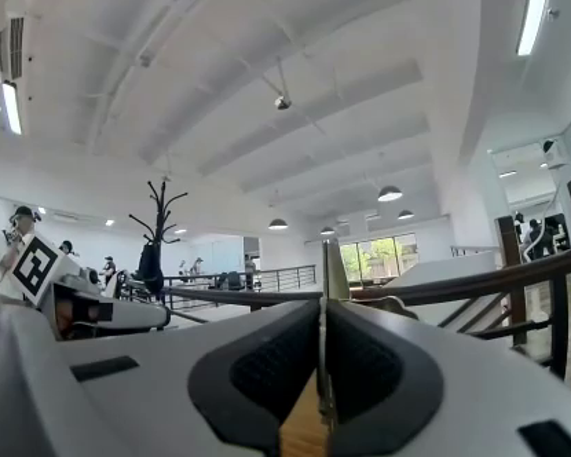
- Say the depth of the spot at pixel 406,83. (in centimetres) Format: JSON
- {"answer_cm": 230.6}
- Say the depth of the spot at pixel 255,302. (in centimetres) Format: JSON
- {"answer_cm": 117.6}
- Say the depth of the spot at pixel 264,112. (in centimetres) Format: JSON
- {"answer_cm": 329.7}
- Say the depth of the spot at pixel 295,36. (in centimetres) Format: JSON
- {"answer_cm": 180.9}
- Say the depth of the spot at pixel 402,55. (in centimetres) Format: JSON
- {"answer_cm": 198.4}
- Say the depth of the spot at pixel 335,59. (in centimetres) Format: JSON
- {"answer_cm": 220.4}
